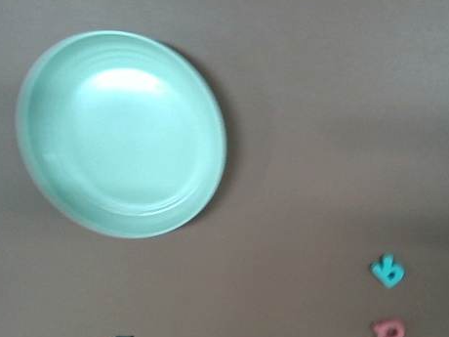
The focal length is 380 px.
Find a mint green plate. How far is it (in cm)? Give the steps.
Position in the image: (122, 130)
Edges: (18, 134), (224, 134)
Size in the image = 224 - 18 = 206 px
Physical size ≈ 20.0 cm
Distance from the camera = focal length · physical size / size in the image = 380 · 20.0 / 206 = 36.9 cm
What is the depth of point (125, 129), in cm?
38.1
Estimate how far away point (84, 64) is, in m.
0.357
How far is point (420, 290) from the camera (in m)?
0.441
